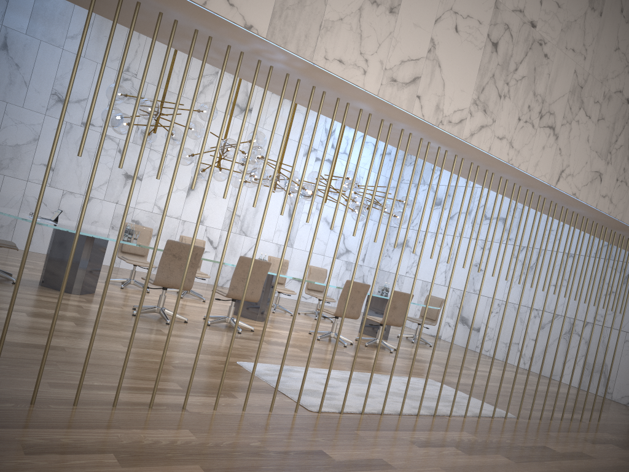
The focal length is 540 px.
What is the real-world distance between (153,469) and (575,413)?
6569mm

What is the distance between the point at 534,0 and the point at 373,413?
4.01 m

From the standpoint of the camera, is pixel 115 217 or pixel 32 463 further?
pixel 115 217

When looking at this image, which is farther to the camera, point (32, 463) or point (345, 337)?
point (345, 337)

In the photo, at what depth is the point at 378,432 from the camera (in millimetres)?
4328

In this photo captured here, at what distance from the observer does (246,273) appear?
7.15m

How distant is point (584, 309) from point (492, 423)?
5920 mm

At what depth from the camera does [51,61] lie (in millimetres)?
9891

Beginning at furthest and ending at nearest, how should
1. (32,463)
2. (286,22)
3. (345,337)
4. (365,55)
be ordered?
(345,337), (365,55), (286,22), (32,463)

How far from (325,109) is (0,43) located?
7.54m

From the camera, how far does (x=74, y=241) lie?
3.20m

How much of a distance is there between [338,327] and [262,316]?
7.28 feet

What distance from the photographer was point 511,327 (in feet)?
38.1

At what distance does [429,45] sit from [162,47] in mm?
8139

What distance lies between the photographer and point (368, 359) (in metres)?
7.64

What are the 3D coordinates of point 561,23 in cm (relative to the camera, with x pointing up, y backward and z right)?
(204, -525, 238)

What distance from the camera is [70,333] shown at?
16.3ft

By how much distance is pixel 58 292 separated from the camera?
22.2ft

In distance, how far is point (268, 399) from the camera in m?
4.46

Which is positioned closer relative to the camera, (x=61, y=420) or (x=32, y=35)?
(x=61, y=420)

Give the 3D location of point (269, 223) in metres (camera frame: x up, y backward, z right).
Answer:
(0.30, -12.95, -1.06)

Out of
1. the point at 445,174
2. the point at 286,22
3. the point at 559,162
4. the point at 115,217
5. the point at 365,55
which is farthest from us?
the point at 445,174

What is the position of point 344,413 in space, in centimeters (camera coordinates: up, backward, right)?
(-150, -461, 25)
